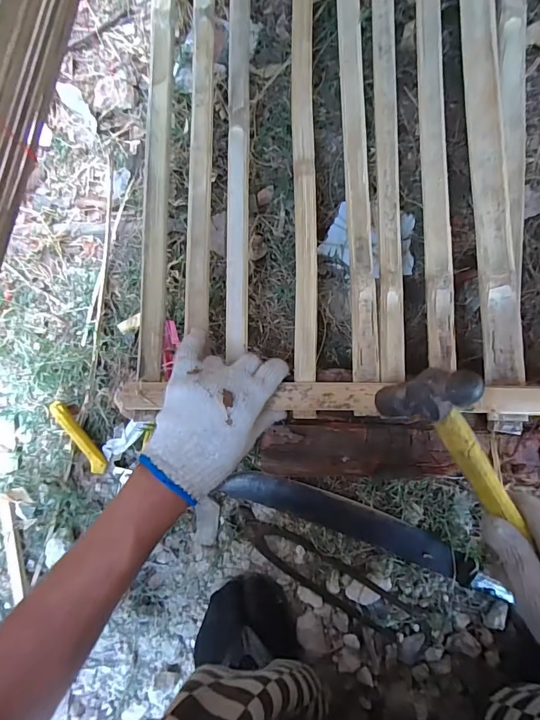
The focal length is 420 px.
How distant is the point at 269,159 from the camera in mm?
508

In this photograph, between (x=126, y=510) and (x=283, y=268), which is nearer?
(x=126, y=510)

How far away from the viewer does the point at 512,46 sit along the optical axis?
0.451 meters

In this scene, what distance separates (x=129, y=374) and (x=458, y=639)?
0.464m

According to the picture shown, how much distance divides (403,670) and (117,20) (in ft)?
2.792

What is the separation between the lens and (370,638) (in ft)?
1.428

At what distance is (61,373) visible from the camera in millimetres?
508

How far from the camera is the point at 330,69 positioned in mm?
507

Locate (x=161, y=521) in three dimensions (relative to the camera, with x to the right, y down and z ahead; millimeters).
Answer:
(-89, 133, 342)

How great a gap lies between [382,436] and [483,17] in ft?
1.550

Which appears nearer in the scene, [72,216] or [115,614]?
[115,614]

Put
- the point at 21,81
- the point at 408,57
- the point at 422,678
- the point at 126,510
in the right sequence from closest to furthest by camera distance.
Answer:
1. the point at 126,510
2. the point at 21,81
3. the point at 422,678
4. the point at 408,57

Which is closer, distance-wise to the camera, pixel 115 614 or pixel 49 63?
pixel 49 63

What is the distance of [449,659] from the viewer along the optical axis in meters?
0.444

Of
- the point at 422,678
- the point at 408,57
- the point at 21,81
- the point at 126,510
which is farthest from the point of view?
the point at 408,57

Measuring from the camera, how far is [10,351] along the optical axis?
516 mm

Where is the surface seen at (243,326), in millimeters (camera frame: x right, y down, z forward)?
(-28, -35, 440)

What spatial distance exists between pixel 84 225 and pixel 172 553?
0.418 meters

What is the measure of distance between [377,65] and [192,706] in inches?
22.50

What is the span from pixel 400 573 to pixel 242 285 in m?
0.354

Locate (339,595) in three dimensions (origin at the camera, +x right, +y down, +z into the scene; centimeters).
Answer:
(7.6, 25.6, 45.1)

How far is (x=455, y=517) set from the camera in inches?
17.76

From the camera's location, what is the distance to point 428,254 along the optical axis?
17.28 inches
